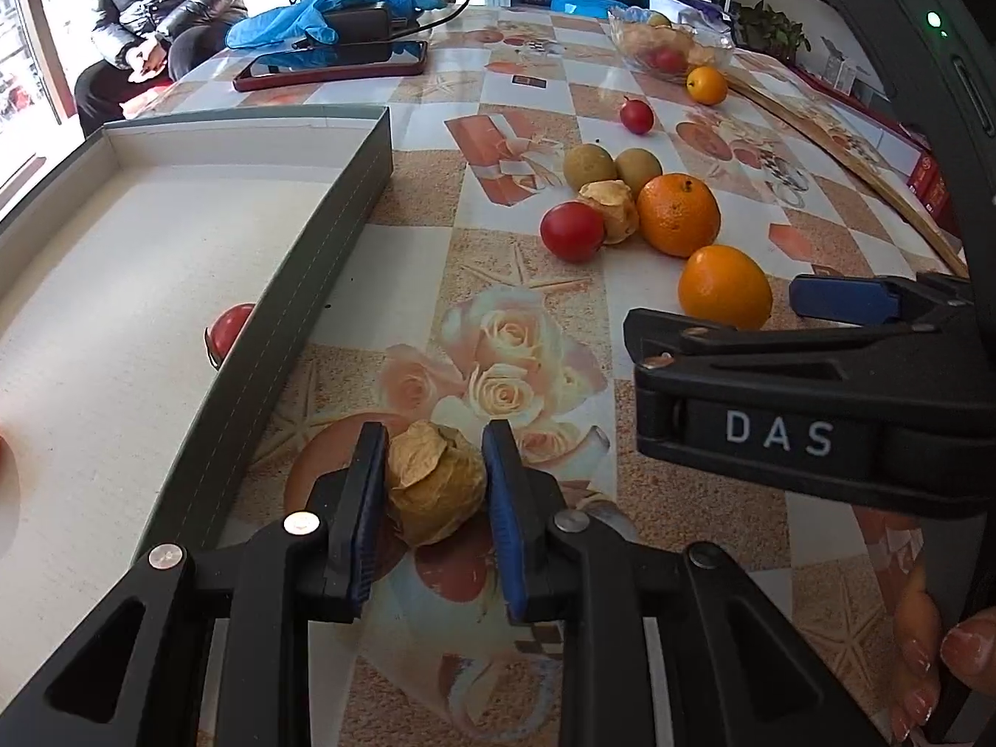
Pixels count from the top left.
**Question:** How do the red fruit at (572, 227) and the phone compare, which is closer to the camera?
**Answer:** It's the red fruit.

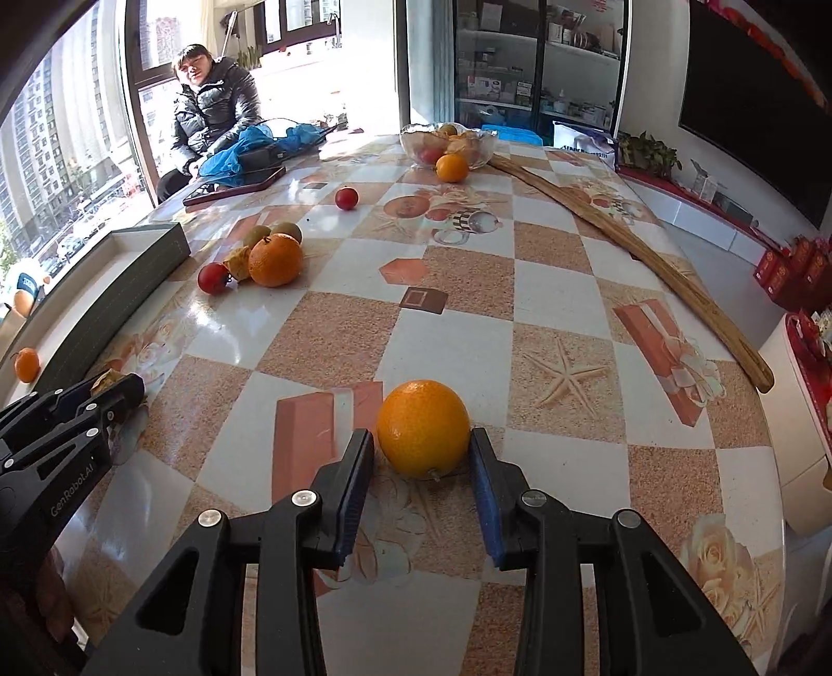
**Question:** How do the small red tomato at (212, 277) and the long wooden stick compare, which is closer to the camera?
**Answer:** It's the small red tomato.

